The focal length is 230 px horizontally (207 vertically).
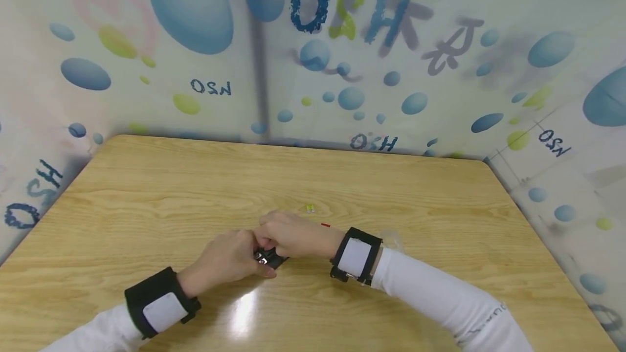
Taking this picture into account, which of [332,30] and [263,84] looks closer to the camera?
[332,30]

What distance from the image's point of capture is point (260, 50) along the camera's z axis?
1.407 ft

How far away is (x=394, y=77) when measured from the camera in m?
0.487

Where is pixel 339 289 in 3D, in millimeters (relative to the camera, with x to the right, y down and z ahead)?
(37, 215, 396)

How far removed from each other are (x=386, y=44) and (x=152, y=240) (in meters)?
0.579

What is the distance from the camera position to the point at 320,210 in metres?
0.496

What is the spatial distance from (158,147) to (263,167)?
0.251 meters

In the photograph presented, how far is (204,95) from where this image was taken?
489 millimetres

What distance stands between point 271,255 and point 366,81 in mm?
431

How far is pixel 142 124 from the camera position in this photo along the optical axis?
1.778ft

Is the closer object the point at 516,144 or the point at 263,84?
the point at 263,84

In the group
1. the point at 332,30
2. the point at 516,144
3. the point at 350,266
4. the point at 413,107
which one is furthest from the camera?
the point at 516,144

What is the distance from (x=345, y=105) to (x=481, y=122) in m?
0.321

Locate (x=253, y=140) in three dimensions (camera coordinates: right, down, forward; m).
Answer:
(-0.164, -0.099, 0.592)

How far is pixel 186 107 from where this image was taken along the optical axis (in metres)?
0.510

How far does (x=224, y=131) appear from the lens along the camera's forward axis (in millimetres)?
565

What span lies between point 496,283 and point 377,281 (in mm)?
306

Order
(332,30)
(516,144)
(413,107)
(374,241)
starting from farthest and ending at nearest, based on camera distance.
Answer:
1. (516,144)
2. (413,107)
3. (332,30)
4. (374,241)

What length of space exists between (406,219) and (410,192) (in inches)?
3.74

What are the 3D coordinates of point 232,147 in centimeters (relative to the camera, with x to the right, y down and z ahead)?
(-20.9, -7.6, 57.1)

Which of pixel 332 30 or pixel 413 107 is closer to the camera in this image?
pixel 332 30

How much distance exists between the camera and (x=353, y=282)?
0.403m

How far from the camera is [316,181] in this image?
0.551 metres
